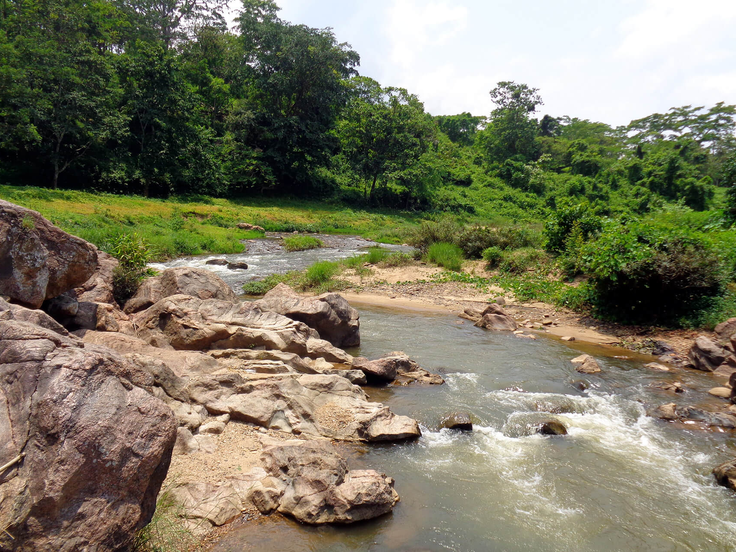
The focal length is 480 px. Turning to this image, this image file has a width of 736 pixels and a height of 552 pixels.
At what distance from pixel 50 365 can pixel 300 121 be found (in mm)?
46066

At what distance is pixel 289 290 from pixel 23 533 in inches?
389

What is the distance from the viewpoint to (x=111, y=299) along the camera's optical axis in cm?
1018

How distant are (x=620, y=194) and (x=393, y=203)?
24526mm

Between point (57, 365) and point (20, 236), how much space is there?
443 centimetres

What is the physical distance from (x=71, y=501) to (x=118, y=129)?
119 ft

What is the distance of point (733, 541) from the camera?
17.4ft

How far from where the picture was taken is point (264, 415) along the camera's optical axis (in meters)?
6.79

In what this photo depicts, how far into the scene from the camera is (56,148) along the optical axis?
32018 mm

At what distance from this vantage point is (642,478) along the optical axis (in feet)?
21.2

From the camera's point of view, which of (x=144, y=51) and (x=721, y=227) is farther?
(x=144, y=51)

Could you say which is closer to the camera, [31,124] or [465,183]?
[31,124]

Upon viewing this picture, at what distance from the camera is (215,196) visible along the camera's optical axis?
41.8m

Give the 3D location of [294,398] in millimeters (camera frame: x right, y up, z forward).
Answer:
(-1099, -1825, 7241)

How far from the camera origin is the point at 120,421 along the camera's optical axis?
3.64 meters

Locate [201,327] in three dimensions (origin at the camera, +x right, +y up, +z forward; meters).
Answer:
(-3.12, -0.96, 9.10)

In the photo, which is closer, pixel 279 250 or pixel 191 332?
pixel 191 332

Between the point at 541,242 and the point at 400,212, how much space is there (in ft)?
94.5

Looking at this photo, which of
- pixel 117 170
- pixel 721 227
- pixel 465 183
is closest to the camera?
pixel 721 227

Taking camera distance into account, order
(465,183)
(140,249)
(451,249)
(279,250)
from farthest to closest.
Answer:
1. (465,183)
2. (279,250)
3. (451,249)
4. (140,249)

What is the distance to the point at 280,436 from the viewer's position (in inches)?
258

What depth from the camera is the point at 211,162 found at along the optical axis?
41.0 metres

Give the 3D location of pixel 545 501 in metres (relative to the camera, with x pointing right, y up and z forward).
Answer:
(2.15, -2.73, 5.83)
